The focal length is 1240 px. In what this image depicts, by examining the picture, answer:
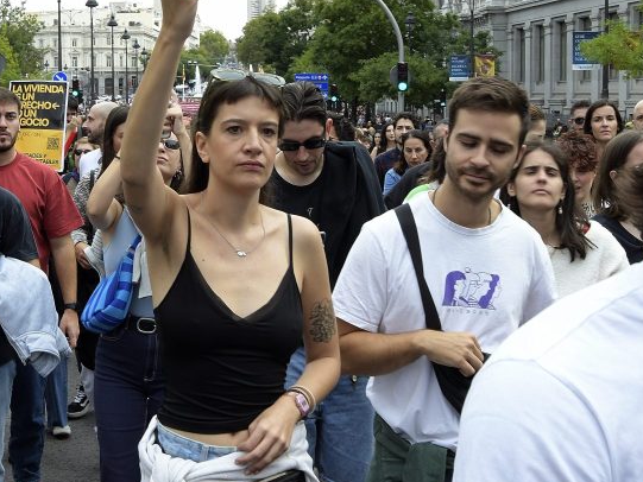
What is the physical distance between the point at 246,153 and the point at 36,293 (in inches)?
92.7

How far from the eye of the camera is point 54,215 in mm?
7306

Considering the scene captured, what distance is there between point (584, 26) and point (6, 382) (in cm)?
5916

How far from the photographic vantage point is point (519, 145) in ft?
14.0

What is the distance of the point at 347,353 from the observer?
13.1 feet

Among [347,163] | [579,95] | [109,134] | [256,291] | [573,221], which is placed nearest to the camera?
[256,291]

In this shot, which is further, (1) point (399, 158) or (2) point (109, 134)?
(1) point (399, 158)

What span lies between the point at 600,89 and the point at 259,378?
185 ft

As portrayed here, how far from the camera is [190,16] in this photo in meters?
3.30

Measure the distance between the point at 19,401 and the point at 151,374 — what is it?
5.75 feet

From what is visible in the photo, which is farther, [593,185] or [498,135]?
[593,185]

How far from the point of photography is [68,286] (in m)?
7.18

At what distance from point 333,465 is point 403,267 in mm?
1584

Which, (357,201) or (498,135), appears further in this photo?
(357,201)

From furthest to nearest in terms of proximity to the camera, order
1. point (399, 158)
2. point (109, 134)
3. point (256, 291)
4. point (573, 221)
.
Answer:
1. point (399, 158)
2. point (109, 134)
3. point (573, 221)
4. point (256, 291)

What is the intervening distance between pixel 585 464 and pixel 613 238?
3.87 m

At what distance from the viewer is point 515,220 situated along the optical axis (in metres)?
4.20

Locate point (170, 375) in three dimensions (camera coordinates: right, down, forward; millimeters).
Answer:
(-450, 399, 3685)

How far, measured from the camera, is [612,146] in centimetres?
643

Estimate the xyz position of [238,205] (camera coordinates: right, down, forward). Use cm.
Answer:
(-26, -11, 381)

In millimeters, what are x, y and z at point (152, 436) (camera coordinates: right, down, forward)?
(-510, 587, 3740)

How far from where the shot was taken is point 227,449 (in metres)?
3.55

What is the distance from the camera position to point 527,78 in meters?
70.9
